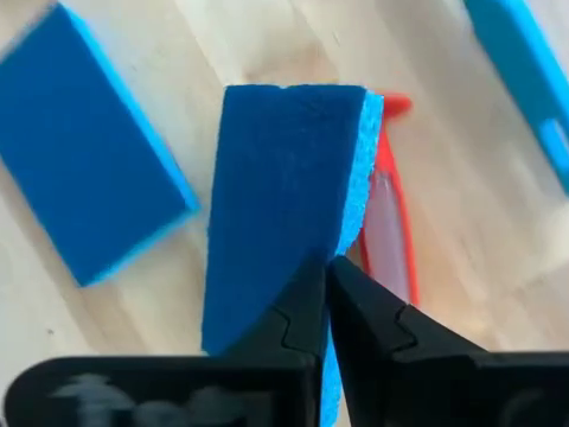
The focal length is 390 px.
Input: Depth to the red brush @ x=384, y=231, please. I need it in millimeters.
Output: The depth is 151 mm.
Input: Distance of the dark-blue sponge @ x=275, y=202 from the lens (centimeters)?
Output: Estimated at 11.4 cm.
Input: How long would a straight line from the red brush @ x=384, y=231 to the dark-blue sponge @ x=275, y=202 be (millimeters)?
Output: Straight line: 57 mm.
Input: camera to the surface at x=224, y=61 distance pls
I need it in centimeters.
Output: Somewhere near 16.2 cm.
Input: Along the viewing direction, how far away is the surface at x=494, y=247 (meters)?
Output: Approximately 0.143 m.
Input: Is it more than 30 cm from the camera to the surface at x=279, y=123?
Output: no
